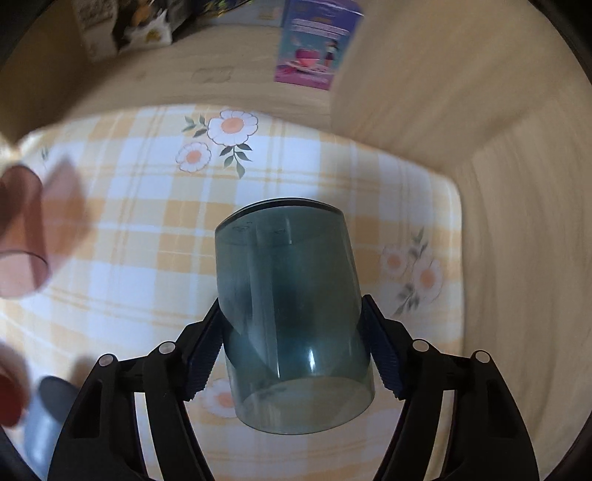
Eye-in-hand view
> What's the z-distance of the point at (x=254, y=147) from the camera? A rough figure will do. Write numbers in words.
sixteen centimetres
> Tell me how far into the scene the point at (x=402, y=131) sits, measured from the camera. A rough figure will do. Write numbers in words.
fifteen centimetres
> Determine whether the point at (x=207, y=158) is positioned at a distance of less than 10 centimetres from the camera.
no
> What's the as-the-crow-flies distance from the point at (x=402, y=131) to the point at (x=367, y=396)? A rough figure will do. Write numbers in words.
eighteen centimetres
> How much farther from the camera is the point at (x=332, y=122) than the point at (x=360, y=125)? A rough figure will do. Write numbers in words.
four centimetres
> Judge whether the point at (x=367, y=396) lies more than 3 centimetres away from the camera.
yes
